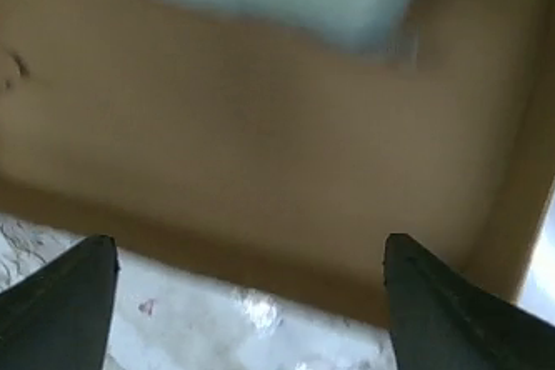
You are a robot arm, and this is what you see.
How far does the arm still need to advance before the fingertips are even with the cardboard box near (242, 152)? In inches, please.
4.6 in
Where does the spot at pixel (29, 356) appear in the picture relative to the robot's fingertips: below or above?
Below
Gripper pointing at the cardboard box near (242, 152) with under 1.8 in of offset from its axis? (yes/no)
No
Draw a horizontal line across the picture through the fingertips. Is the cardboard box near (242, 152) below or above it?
Above
